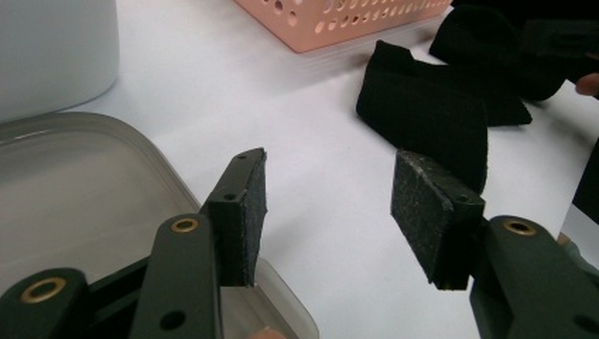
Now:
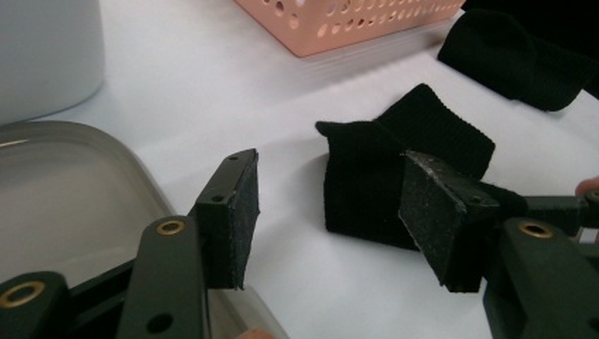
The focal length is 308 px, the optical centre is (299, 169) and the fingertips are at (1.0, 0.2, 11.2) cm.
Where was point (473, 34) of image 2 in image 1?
[462, 29]
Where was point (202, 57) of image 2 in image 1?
[207, 53]
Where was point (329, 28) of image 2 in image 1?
[326, 25]
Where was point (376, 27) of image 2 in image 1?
[370, 24]
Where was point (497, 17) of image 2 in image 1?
[484, 12]
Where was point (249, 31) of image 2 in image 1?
[249, 29]
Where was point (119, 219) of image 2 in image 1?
[143, 203]
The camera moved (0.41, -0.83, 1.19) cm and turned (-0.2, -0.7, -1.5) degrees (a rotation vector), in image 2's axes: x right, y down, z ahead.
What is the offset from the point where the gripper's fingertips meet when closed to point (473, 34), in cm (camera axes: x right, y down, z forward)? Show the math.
Same point in image 1: (462, 29)
Lens distortion: small
Corrected for the turn = (462, 29) rotated by (0.2, 0.7, 1.5) degrees = (471, 31)
Disparity in y = 31 - 34 = -3 px, too small to triangulate
Depth ~ 27.9 cm
Right of the camera ~ 16.0 cm
Down from the camera ~ -12.4 cm
From the fingertips = (right, down, depth) - fingertips = (16.0, -12.4, 27.9) - (1.0, 0.2, 11.2) = (15.0, -12.6, 16.7) cm
If I closed now, would that point be between the fingertips? no
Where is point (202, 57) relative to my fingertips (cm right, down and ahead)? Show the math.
Same point in image 1: (207, 53)
Lens distortion: small
Corrected for the turn = (207, 53) rotated by (0.2, 0.7, 1.5) degrees = (214, 50)
Disparity in x = 214 - 202 = 12 px
Pixels from centre = 214 - 299 = -85 px
Depth = (focal length * move right - pixels from centre * move ahead) / disparity = (308 * 0.41 - (-85) * 1.19) / 12 = (126.28 - (-101.15)) / 12 = 227.43 / 12 = 19.0 cm
Right of the camera = (x - centre x) * depth / focal length = (202 - 299) * 19.0 / 308 = -6.0 cm
Down from the camera = (y - centre y) * depth / focal length = (57 - 169) * 19.0 / 308 = -6.9 cm
From the fingertips = (right, down, depth) - fingertips = (-6.0, -6.9, 19.0) - (1.0, 0.2, 11.2) = (-7.0, -7.1, 7.8) cm
If I closed now, would that point be between the fingertips? no
